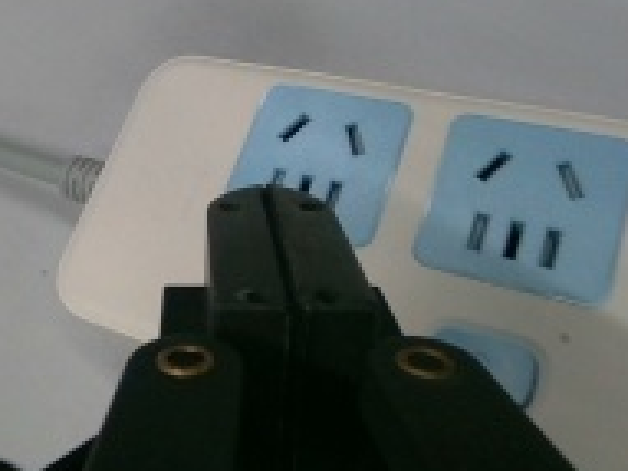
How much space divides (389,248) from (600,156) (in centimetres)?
4.2

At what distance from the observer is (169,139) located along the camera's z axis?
6.45 inches

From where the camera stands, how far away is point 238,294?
78 millimetres

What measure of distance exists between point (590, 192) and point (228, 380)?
9.6 cm

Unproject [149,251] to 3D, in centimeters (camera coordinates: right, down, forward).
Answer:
(-3.6, 0.4, 15.4)

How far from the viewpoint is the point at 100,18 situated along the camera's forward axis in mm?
221

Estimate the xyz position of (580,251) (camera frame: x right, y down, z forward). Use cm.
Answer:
(4.6, 0.3, 13.7)

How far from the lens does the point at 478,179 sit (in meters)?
0.15

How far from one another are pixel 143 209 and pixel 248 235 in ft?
0.24

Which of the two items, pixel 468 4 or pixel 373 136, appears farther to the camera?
pixel 468 4

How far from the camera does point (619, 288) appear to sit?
0.439 feet

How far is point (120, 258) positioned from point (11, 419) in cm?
5.9

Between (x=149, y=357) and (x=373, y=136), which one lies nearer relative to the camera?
(x=149, y=357)

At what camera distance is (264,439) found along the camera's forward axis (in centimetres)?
7.9

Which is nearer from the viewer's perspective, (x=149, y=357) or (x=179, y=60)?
(x=149, y=357)

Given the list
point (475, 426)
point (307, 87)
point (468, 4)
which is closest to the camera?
point (475, 426)

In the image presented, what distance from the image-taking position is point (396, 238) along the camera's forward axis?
0.474 ft

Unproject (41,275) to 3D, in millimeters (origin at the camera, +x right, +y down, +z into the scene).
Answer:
(-76, 11, 190)

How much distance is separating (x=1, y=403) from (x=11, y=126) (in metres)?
0.09

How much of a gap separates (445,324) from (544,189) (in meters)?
0.03

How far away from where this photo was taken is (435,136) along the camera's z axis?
0.15m

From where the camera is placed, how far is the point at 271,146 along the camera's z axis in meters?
0.16

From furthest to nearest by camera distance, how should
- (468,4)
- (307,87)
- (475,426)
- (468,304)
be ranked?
(468,4) > (307,87) > (468,304) > (475,426)
